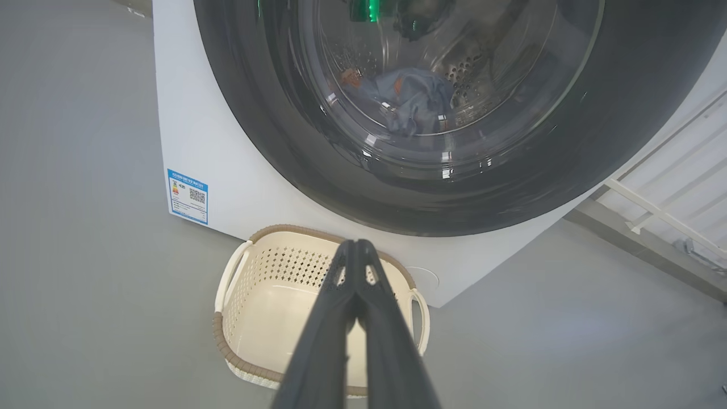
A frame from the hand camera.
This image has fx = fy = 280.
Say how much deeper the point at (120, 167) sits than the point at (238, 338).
10.0cm

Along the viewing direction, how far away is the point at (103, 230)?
43.3cm

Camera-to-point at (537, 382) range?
54.4cm

